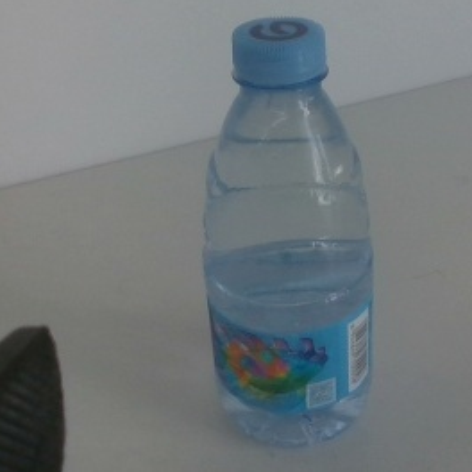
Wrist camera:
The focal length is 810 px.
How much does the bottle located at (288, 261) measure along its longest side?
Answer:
17.3 cm.
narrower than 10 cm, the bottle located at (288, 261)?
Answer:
Yes.
